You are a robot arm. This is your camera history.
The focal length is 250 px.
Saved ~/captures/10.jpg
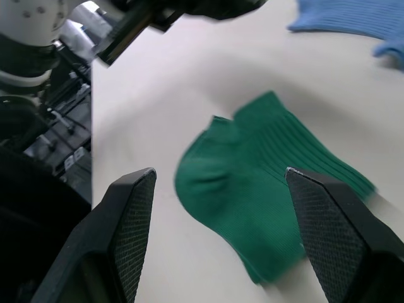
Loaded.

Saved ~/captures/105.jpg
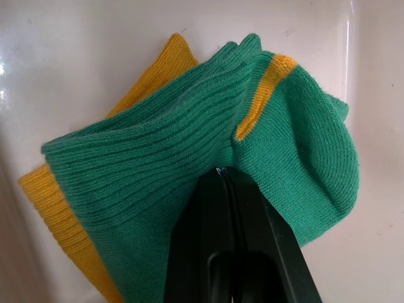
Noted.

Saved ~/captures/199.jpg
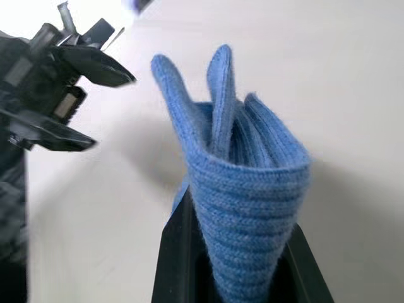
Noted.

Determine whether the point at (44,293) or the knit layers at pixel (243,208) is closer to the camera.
the knit layers at pixel (243,208)

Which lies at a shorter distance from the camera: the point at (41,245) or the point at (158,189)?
the point at (158,189)

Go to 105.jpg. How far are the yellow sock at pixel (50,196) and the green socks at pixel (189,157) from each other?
~50 mm

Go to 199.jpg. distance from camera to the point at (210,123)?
~66 mm

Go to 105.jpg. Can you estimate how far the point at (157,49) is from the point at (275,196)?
~81 mm

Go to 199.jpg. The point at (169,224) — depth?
~69 mm

